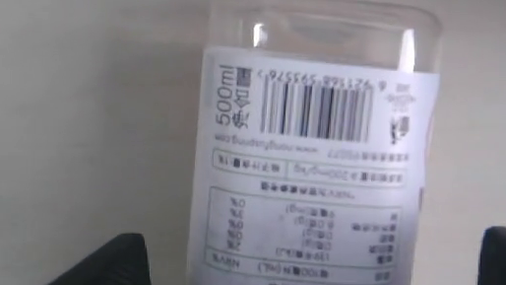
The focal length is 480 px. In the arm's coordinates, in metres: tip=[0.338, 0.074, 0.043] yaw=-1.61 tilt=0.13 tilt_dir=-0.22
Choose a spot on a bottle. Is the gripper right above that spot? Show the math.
Bottle: at (320, 86)
Where the gripper would land: (314, 267)
Gap right in the picture ~ 0.000 m
Gap up in the picture ~ 0.045 m
Picture right, in the arm's axes = (cos(yaw), sin(yaw)) = (cos(-1.61), sin(-1.61)) = (-0.039, -0.999)
Picture up, in the arm's axes = (-sin(yaw), cos(yaw)) = (0.999, -0.039)
Move = gap right * picture right + gap up * picture up = 0.000 * (-0.039, -0.999) + 0.045 * (0.999, -0.039) = (0.045, -0.002) m
New position = tip + move = (0.338, 0.074) + (0.045, -0.002) = (0.383, 0.072) m
Length of the move = sqrt(0.045**2 + (-0.002)**2) = 0.045 m
Lined up (within 0.02 m)? 0.045 >= 0.02, so no
